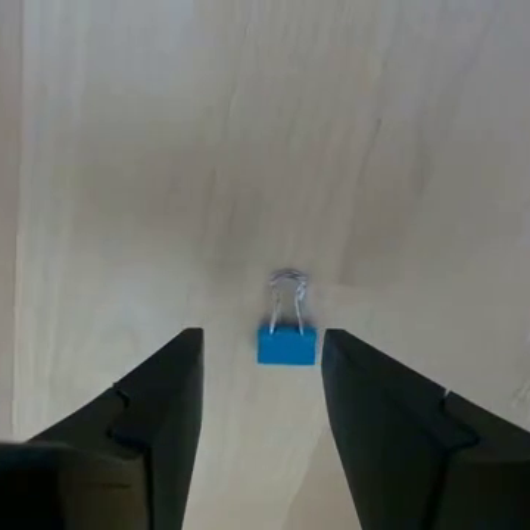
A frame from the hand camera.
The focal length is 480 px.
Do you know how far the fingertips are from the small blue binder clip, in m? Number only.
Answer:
0.026
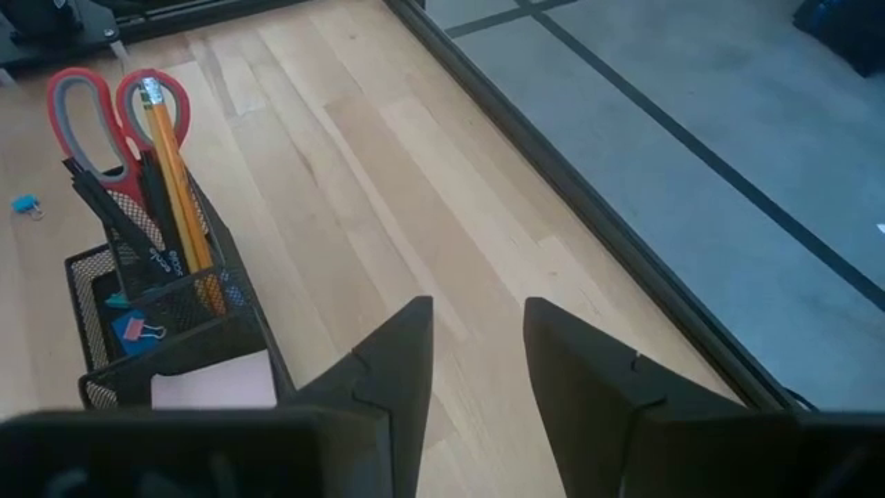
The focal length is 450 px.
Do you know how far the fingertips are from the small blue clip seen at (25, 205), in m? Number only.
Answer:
0.445
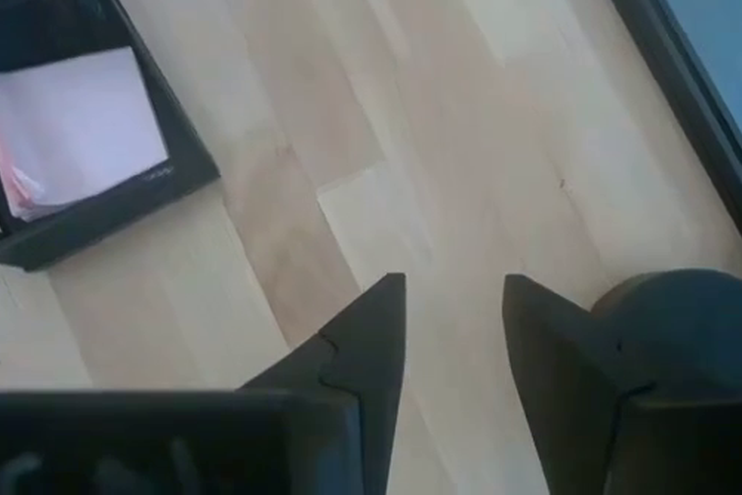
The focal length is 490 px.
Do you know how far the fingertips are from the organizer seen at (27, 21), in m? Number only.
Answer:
0.252
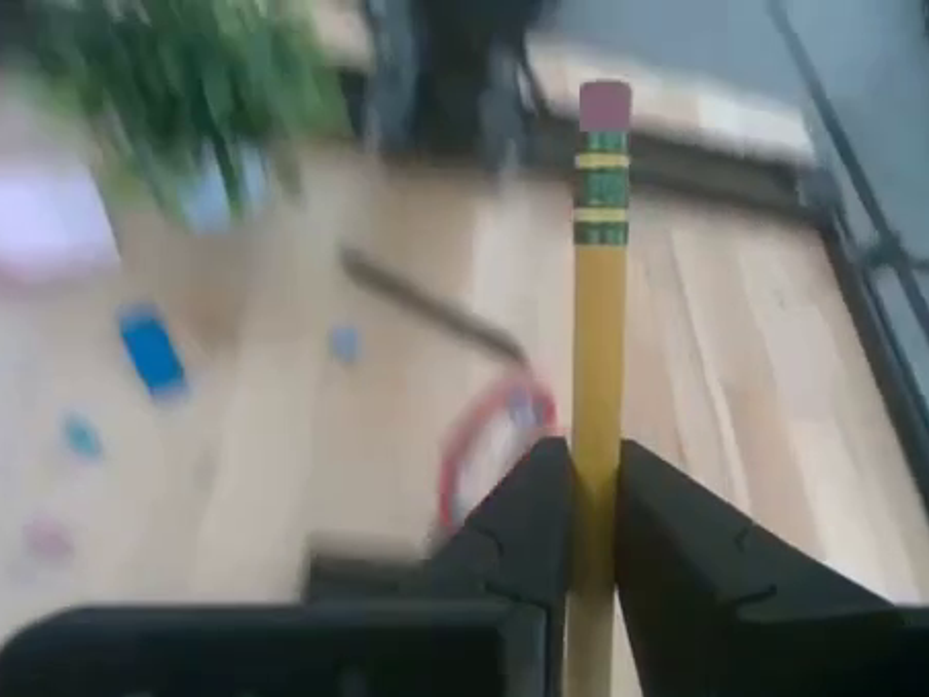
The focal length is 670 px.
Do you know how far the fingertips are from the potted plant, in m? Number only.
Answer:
0.338
